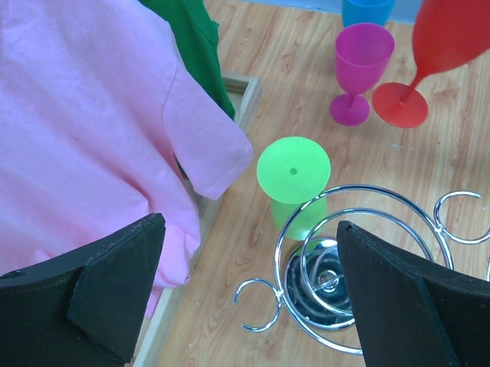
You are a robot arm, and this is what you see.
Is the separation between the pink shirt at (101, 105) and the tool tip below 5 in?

No

